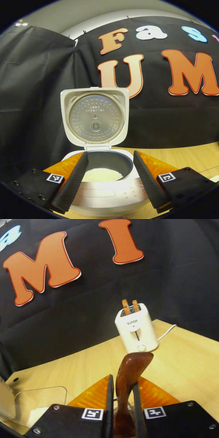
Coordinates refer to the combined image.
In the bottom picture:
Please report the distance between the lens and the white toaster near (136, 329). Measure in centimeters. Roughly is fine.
about 38 centimetres
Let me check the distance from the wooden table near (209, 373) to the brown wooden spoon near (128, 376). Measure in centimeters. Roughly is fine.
about 27 centimetres
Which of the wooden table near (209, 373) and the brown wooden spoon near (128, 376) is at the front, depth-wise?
the brown wooden spoon
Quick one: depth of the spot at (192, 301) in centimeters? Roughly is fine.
about 50 centimetres
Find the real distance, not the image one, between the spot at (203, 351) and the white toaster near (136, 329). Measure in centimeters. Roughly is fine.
about 24 centimetres
